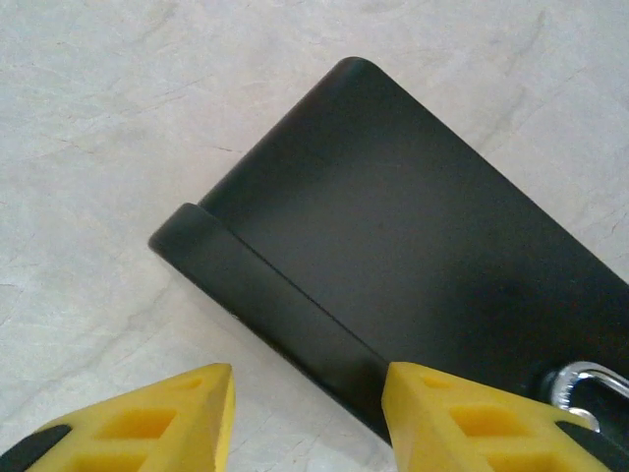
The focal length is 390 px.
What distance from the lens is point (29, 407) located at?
0.227 meters

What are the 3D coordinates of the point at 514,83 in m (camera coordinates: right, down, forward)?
(0.191, -0.143, 0.355)

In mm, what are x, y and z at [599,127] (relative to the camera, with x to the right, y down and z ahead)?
(279, -106, 367)

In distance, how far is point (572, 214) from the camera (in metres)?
0.339

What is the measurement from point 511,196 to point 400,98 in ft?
0.147

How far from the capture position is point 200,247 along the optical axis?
0.093 metres

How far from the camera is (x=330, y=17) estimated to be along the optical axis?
1.075 ft

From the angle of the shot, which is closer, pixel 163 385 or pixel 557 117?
pixel 163 385

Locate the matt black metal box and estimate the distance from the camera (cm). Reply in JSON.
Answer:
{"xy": [393, 246], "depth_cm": 10.3}

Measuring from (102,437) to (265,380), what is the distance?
208 mm

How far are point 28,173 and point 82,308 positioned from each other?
0.319 feet

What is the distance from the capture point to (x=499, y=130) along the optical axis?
34.1cm

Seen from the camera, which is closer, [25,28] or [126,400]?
[126,400]

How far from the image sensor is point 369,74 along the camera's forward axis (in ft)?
0.377

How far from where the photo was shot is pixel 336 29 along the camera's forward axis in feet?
1.071

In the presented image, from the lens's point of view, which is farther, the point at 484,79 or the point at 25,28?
the point at 484,79

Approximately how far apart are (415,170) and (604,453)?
7.7 cm

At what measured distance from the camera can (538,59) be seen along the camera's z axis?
36.8 centimetres
